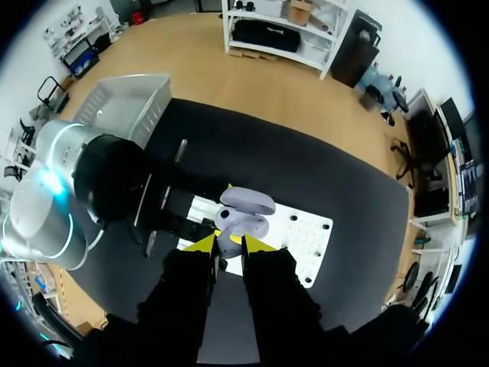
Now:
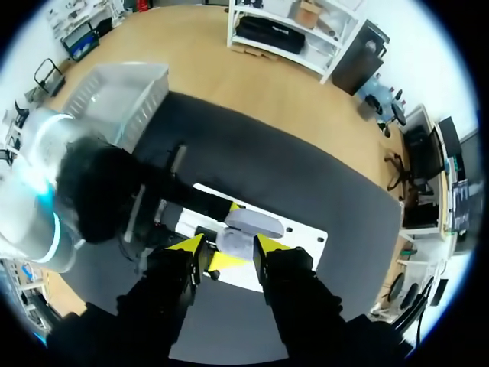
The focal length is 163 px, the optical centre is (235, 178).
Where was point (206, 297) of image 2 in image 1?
[217, 289]
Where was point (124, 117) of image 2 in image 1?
[131, 124]
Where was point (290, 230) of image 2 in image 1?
[295, 218]
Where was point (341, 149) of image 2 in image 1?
[347, 142]
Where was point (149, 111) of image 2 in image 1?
[154, 117]
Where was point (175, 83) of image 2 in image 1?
[177, 91]
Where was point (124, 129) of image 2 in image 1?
[132, 135]
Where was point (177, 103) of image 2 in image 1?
[180, 109]
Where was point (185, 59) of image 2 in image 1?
[185, 67]
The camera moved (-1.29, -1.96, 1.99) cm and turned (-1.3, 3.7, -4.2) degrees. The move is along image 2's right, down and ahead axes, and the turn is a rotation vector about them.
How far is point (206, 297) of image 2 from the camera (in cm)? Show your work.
Match in image 1: (217, 289)
Lens distortion: too large to triangulate
Depth ≈ 25.5 cm
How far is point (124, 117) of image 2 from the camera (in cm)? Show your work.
Match in image 1: (131, 124)
Lens distortion: too large to triangulate
Depth ≈ 33.5 cm
